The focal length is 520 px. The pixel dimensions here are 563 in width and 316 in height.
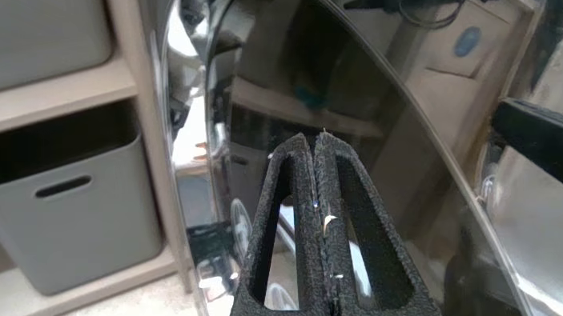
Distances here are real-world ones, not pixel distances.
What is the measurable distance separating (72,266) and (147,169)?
8.78 inches

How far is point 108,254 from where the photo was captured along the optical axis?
2.890ft

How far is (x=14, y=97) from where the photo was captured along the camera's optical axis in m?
0.65

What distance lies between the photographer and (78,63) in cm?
67.6

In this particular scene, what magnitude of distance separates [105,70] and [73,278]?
40.2 cm

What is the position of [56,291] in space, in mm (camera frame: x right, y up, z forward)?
(-398, -236, 886)

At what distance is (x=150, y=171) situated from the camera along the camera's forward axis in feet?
2.69

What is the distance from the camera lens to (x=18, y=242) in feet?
2.53

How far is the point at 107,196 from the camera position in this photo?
2.587 feet

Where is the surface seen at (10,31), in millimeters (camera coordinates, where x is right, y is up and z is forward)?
(-326, 151, 609)

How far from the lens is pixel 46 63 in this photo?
65.7 cm

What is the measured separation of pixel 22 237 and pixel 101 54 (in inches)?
12.23

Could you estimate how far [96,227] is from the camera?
82.0 centimetres

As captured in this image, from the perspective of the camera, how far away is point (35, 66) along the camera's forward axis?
654 millimetres

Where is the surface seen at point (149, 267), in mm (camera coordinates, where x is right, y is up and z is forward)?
(-246, -203, 937)
